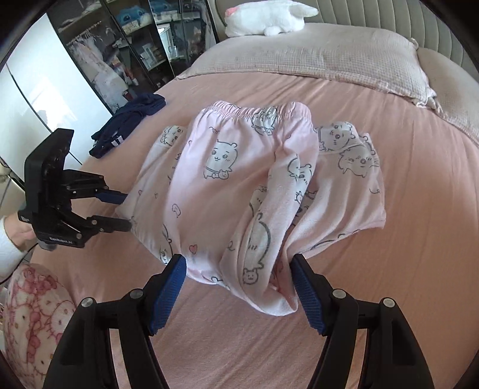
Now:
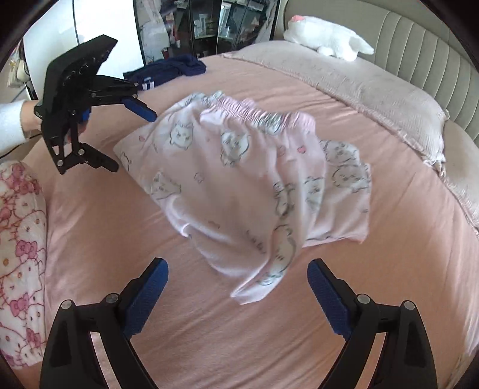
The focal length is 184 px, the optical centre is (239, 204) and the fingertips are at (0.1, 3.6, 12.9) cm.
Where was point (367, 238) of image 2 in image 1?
[387, 220]
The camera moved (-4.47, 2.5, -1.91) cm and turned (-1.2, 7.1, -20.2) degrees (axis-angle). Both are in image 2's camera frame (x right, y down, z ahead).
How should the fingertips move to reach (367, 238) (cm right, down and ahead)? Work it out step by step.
In image 1: (387, 220)
Lens distortion: too large to triangulate
Depth ≈ 14.9 cm
Right of the camera ≈ 12.7 cm
Down from the camera ≈ 3.3 cm
Offset = (right, down, depth) − fingertips = (12.7, 3.3, 14.9) − (0.1, 3.6, 12.9) = (12.6, -0.3, 2.0) cm
Would closing now pinch that exact spot? no
